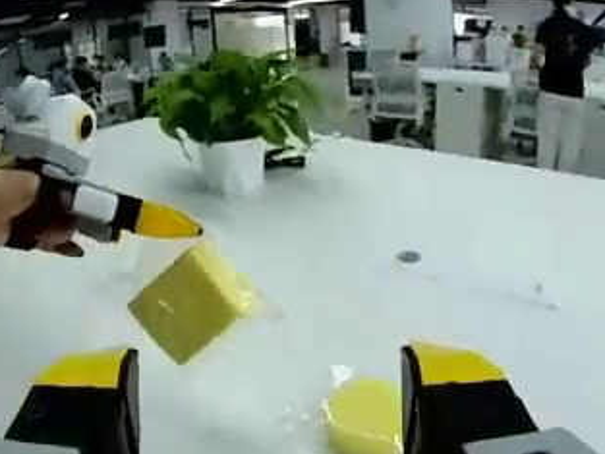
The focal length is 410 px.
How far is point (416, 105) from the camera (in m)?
3.212
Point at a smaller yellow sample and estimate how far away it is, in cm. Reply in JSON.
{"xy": [364, 410], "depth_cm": 29.8}
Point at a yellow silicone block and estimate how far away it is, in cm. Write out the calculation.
Position in the image: (192, 304)
Endpoints: (165, 271), (219, 333)
Size in the image = √((219 − 165)² + (333 − 271)²) = 82 px
Physical size ≈ 6.4 cm
Distance = focal length × physical size / size in the image = 410 × 6.4 / 82 = 32.0 cm
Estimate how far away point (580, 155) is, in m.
2.266
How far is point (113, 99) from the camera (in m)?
5.572
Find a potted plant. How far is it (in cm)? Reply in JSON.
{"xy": [238, 103], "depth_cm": 81.9}
